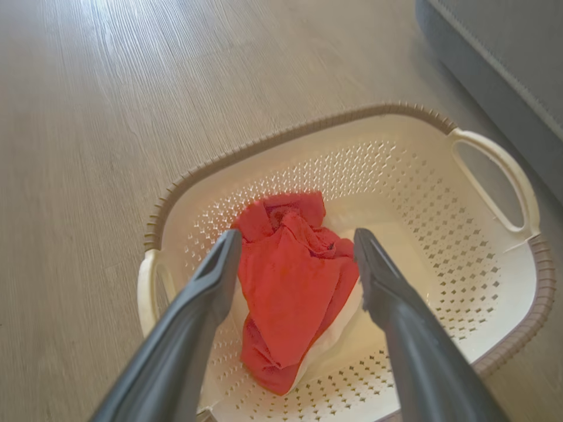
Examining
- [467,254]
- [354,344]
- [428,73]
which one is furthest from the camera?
[428,73]

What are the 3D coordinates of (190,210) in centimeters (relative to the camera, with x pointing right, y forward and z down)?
(-7.8, 25.3, 0.0)

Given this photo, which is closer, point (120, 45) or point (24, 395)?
point (24, 395)

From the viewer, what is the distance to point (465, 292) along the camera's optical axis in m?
0.28

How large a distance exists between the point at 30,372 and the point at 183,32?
0.59 m

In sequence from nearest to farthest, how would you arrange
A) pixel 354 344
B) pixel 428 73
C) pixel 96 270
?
1. pixel 354 344
2. pixel 96 270
3. pixel 428 73

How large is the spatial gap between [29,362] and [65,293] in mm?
81

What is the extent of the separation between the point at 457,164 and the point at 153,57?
0.55 m

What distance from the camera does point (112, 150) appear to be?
45.3 cm

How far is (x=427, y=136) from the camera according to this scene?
0.856 ft

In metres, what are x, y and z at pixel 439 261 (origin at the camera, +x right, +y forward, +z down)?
(0.181, 0.315, 0.058)

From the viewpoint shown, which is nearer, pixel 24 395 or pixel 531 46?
pixel 531 46

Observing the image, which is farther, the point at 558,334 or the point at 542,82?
the point at 558,334

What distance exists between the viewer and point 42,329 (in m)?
0.35

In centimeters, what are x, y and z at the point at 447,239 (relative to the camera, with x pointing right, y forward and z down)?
(17.8, 29.4, 3.1)

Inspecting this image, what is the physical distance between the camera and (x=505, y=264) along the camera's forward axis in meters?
0.23

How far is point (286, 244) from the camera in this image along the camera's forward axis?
29.6 centimetres

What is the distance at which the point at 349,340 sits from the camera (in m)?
0.32

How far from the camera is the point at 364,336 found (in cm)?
32.0

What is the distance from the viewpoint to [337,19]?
581mm

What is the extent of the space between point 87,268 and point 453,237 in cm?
43.6

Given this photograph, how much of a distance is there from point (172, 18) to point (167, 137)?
12.14 inches

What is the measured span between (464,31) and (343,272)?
13.97 inches
